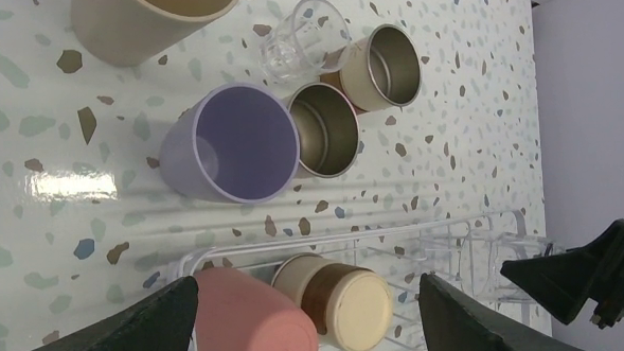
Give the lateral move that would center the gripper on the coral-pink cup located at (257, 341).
Should be 3 cm left.
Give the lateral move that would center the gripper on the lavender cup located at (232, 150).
Should be 7 cm left.
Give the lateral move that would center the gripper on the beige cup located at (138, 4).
Should be 9 cm left.
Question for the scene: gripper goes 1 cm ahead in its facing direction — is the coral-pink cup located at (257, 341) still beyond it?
yes
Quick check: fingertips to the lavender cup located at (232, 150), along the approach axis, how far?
Approx. 19 cm.
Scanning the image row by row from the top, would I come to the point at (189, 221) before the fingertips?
Yes.
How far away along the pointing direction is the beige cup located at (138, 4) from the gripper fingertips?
14 cm in the pointing direction.
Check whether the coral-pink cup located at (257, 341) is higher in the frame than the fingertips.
No.
